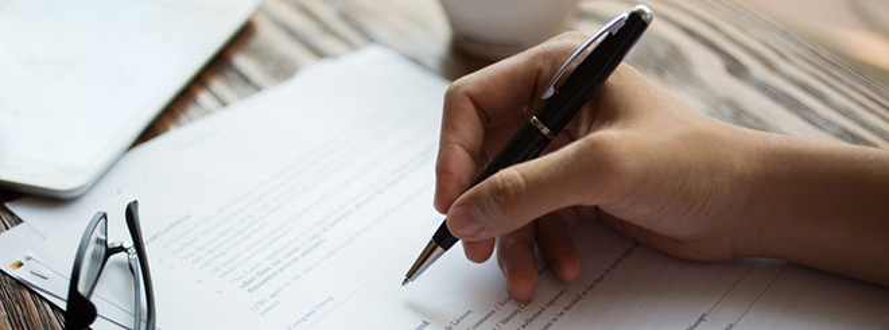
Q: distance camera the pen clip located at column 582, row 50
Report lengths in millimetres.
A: 337mm
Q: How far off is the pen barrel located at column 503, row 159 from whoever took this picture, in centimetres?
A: 33.8cm
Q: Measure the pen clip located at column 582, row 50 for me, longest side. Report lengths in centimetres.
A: 4.0cm
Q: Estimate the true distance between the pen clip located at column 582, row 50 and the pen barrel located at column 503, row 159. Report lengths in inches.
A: 1.9in
